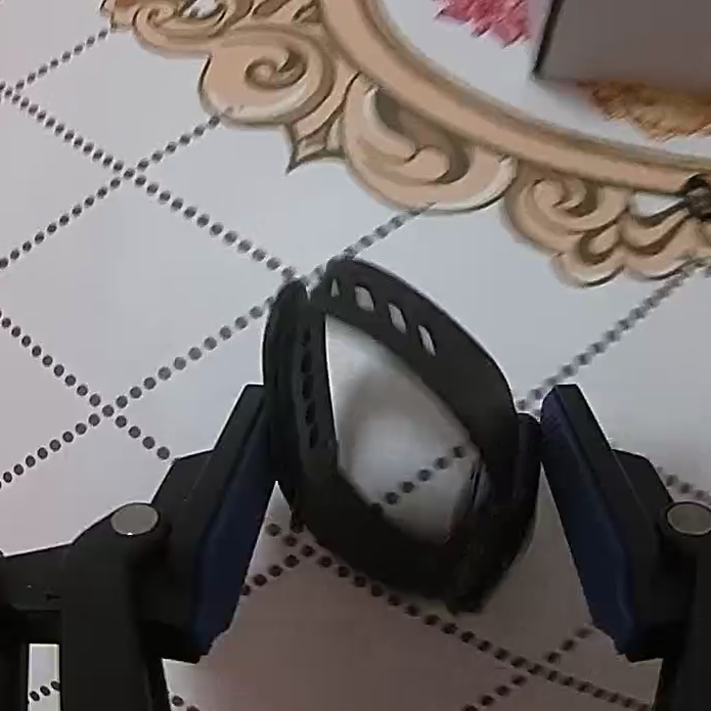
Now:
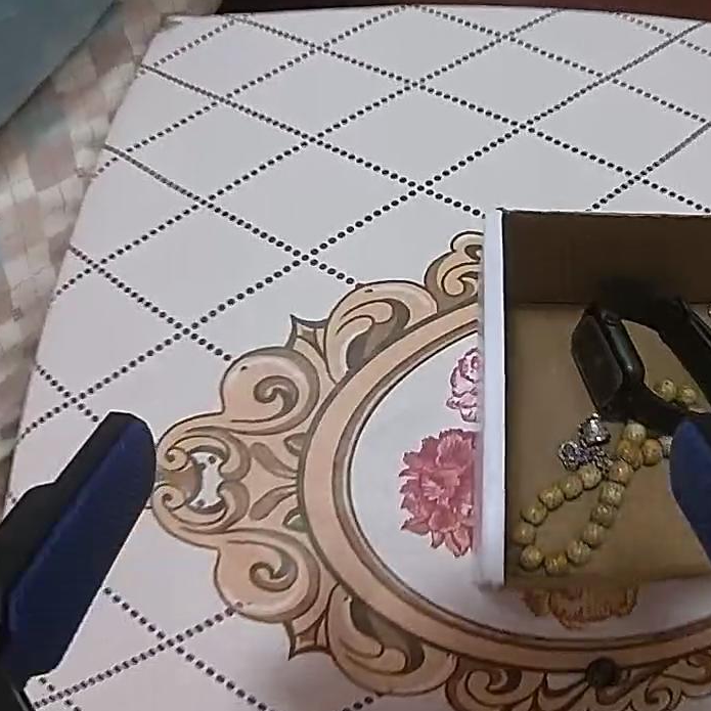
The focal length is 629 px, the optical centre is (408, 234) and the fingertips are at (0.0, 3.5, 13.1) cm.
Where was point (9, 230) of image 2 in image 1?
out of view
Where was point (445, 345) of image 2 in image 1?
out of view
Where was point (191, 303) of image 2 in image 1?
out of view
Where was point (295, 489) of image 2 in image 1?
out of view
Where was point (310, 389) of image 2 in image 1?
out of view
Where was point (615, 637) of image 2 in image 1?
[708, 158]
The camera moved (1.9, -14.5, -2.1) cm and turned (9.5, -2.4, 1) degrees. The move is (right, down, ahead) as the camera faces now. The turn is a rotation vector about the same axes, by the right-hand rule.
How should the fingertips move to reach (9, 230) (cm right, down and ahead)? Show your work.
Match in image 1: out of view, so can't triangulate
Depth ≈ 27.5 cm
Right of the camera ≈ -20.4 cm
Down from the camera ≈ -0.2 cm
From the fingertips = (right, down, depth) - fingertips = (-20.4, -0.2, 27.5) - (0.0, 3.5, 13.1) = (-20.4, -3.7, 14.4) cm
Between the fingers? no
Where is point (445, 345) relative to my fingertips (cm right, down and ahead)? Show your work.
Match in image 1: out of view, so can't triangulate
Depth ≈ 25.3 cm
Right of the camera = (x - centre x) × depth / focal length = (445 - 408) × 25.3 / 629 = 1.5 cm
Down from the camera = (y - centre y) × depth / focal length = (345 - 234) × 25.3 / 629 = 4.5 cm
From the fingertips = (right, down, depth) - fingertips = (1.5, 4.5, 25.3) - (0.0, 3.5, 13.1) = (1.5, 1.0, 12.2) cm
Between the fingers? no
